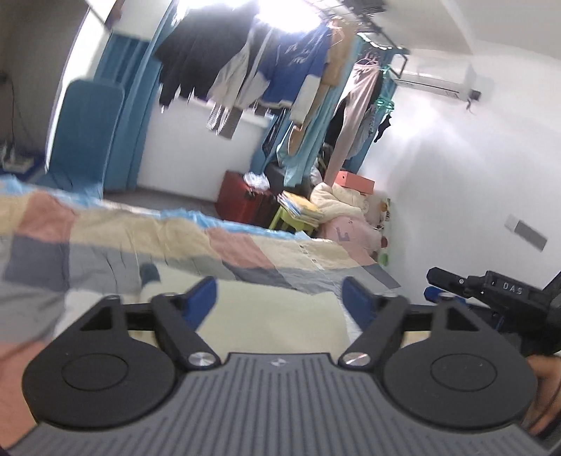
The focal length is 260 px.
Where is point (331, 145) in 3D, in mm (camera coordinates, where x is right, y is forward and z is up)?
(384, 1910, 572)

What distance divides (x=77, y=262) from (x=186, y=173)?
6.570ft

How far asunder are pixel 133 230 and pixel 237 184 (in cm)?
163.1

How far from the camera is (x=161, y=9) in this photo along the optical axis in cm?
139.4

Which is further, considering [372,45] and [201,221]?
[372,45]

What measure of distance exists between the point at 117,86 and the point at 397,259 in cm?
235.9

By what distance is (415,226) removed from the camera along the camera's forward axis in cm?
198.2

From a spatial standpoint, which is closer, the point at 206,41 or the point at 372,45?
the point at 206,41

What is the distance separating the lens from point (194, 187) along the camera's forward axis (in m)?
2.436

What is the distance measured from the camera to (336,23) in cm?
135.1

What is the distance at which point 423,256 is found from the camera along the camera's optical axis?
1871 mm

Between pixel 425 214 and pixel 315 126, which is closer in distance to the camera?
pixel 315 126

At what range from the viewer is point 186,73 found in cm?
114.2

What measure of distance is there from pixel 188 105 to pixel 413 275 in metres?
2.385

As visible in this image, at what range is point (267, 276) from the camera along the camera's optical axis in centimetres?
71.9

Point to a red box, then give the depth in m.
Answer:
(241, 200), 2.150 m

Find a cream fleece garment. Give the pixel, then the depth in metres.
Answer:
(280,323), 0.459 metres

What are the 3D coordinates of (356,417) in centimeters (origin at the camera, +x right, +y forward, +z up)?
(1.5, 4.0, -4.0)

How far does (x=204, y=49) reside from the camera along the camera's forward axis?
1.078 m

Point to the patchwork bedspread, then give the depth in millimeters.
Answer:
(115, 246), 571 millimeters
